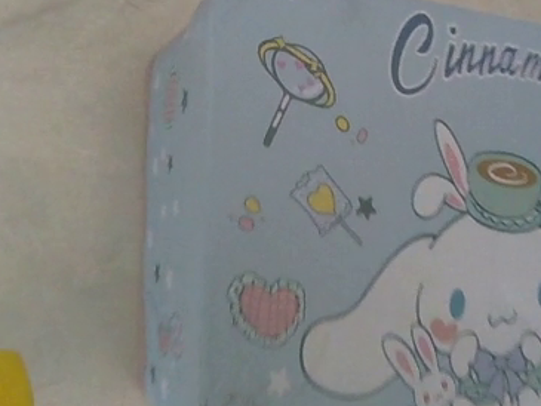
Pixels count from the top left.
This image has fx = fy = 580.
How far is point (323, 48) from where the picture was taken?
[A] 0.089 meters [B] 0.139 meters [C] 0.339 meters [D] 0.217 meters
[B] 0.139 meters
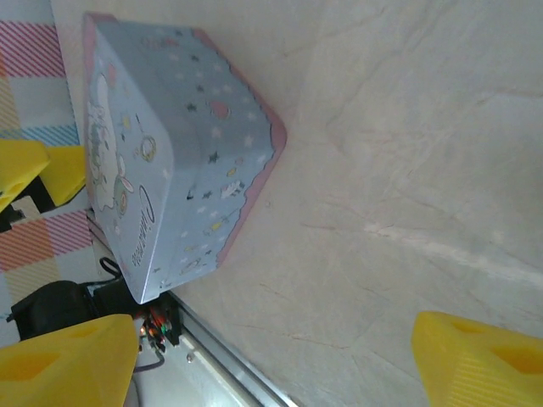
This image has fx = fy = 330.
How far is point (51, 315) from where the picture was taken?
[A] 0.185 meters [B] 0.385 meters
[B] 0.385 meters
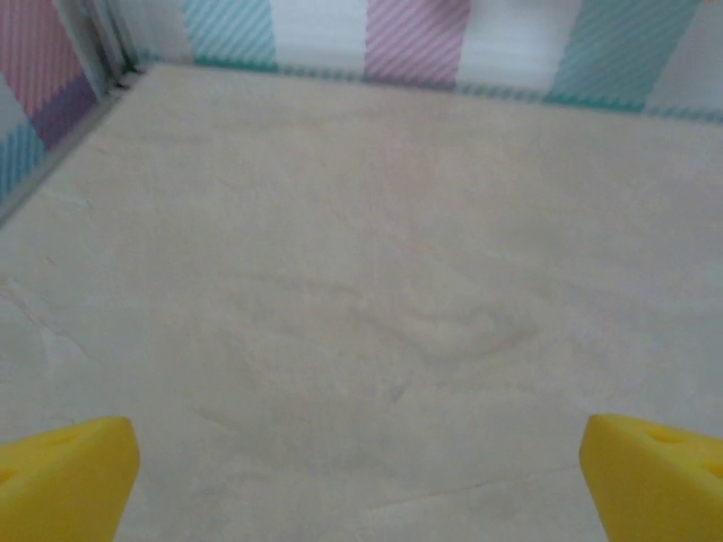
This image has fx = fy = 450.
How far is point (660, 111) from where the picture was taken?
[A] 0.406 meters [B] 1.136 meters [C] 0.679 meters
[A] 0.406 meters
